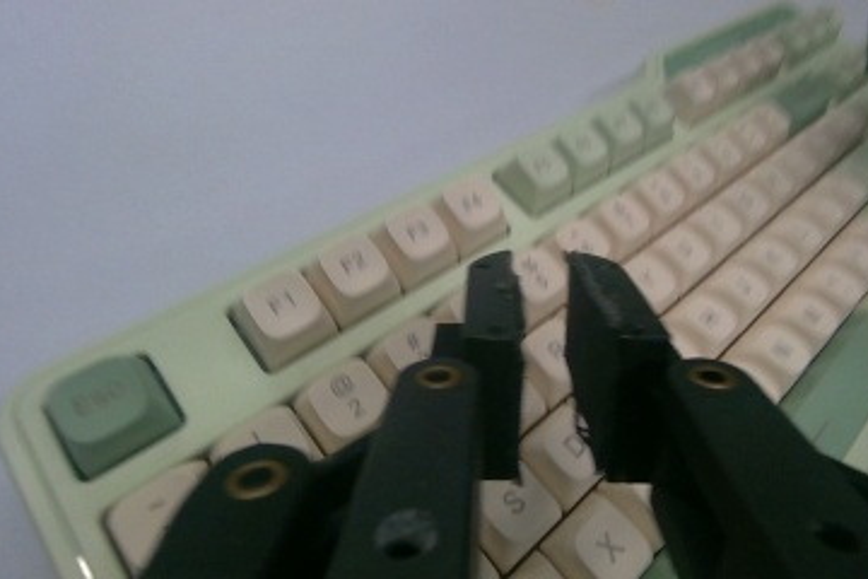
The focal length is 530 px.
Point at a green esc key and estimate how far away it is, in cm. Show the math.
Location: (112, 408)
Edge pixels: (86, 368), (134, 452)
Size in the image = sqrt((134 - 86)**2 + (452 - 368)**2) = 97 px
Real size ~ 1.8 cm
Distance from the camera = focal length * real size / size in the image = 530 * 1.8 / 97 = 9.8 cm
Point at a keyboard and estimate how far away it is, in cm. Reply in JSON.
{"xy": [770, 174], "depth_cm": 18.4}
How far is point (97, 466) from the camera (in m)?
0.10
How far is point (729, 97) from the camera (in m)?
0.21
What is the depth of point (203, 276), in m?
0.16
